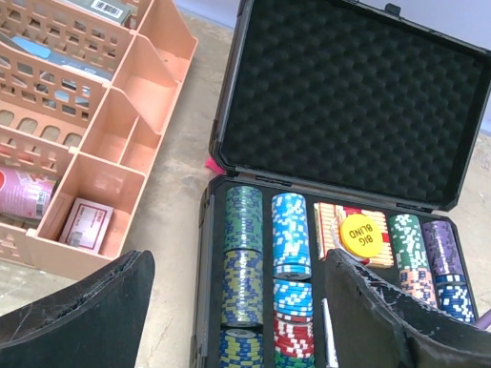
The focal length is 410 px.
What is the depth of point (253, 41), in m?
0.431
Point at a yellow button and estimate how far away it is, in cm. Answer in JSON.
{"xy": [360, 234], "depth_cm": 43.7}
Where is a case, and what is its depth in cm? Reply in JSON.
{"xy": [355, 97], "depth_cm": 48.5}
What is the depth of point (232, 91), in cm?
41.8
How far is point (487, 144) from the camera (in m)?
0.740
